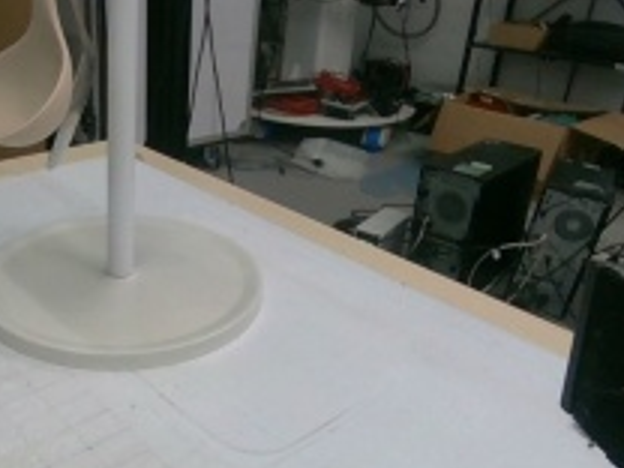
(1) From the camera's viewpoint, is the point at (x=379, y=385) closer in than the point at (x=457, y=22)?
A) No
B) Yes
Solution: B
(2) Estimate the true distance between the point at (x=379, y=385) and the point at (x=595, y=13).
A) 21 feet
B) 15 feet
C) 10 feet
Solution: C
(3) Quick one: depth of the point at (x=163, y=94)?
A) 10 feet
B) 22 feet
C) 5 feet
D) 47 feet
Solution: C
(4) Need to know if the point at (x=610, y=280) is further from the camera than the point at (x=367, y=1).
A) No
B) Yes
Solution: A
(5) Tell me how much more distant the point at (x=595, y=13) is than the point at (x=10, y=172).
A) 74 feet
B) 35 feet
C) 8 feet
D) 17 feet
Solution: C
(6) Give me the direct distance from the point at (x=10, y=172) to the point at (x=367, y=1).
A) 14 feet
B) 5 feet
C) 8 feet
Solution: C
